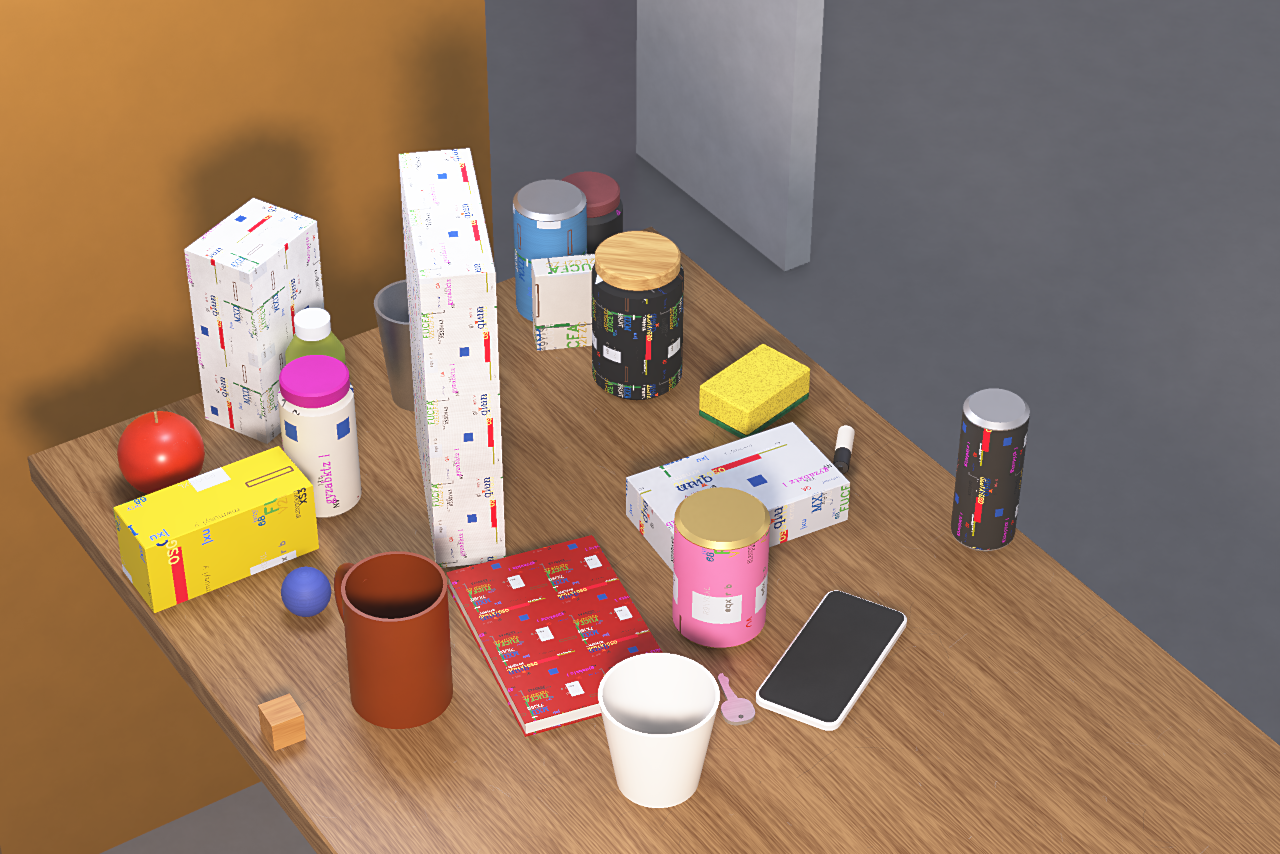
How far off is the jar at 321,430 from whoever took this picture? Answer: 2.08 metres
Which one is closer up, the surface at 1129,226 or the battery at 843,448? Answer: The battery at 843,448
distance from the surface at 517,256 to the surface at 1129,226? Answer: 1.93 metres
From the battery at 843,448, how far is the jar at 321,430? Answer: 0.45 metres
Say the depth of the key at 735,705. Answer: 1.97 metres
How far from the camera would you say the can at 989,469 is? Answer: 2.06 metres
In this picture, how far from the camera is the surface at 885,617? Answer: 2.04 metres
